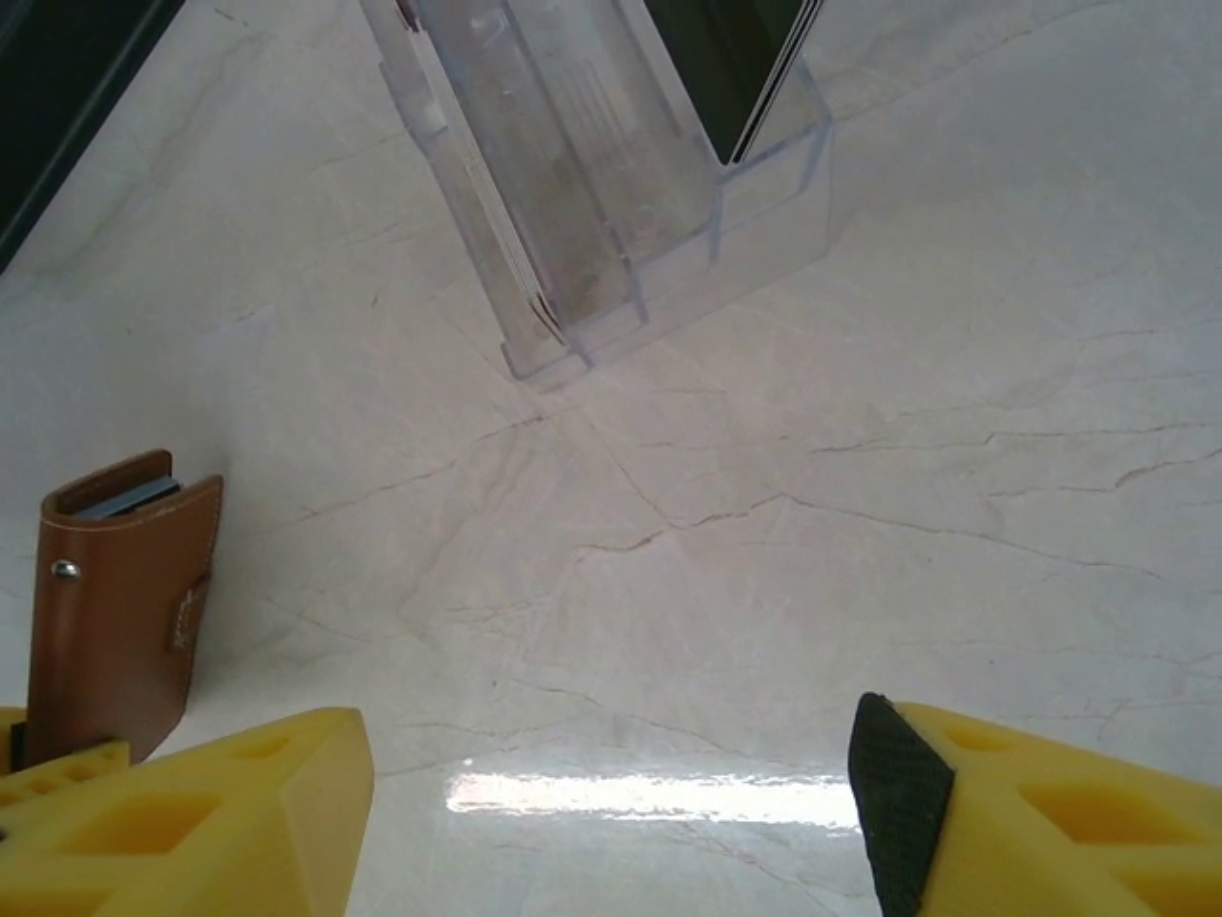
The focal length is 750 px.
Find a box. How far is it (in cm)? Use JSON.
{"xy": [575, 191], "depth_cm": 24.5}
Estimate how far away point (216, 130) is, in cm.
28.6
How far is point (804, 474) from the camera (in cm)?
22.9
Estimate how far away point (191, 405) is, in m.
0.29
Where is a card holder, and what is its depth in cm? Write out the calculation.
Location: (121, 595)
Opposite edges: (107, 740), (136, 457)
Size in pixels = √((136 - 107)² + (740 - 457)²) = 284 px
Actual size ≈ 9.5 cm
Depth = focal length × actual size / size in pixels = 750 × 9.5 / 284 = 25.1 cm
